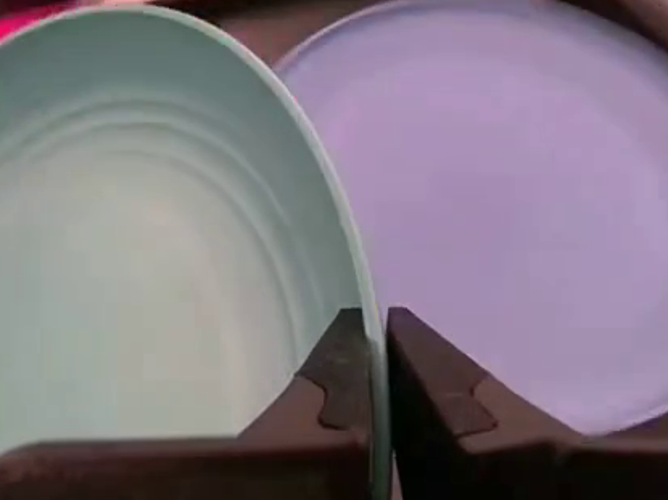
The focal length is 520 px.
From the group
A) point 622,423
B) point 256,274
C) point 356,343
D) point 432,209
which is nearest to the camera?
point 356,343

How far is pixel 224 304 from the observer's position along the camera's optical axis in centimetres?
13.3

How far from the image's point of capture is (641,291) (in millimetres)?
243

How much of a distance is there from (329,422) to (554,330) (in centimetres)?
19.8

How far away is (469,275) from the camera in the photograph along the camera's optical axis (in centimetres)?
24.4

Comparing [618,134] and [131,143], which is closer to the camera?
[131,143]

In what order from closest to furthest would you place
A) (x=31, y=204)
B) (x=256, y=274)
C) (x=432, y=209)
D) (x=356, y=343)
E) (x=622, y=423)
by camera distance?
(x=356, y=343) → (x=256, y=274) → (x=31, y=204) → (x=622, y=423) → (x=432, y=209)

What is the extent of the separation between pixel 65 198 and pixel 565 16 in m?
0.312

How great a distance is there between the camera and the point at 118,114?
150 millimetres

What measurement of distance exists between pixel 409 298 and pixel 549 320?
0.208 feet

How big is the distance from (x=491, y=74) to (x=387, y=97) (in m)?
0.065

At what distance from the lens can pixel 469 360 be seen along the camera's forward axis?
80 millimetres

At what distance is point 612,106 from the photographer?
0.293m

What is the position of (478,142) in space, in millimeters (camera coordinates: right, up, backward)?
(77, 58, -281)

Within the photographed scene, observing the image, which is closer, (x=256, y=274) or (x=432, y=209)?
(x=256, y=274)

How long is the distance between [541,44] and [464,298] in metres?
0.176

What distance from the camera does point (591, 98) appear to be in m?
0.296

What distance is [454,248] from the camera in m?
0.250

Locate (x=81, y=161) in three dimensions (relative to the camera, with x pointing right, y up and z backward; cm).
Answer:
(-7.5, 2.6, -15.3)

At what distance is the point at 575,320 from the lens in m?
0.235

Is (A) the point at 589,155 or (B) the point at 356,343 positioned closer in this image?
(B) the point at 356,343

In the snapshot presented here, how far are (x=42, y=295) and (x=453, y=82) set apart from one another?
0.240m

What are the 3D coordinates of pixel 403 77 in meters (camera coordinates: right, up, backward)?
(0.039, 0.099, -0.300)
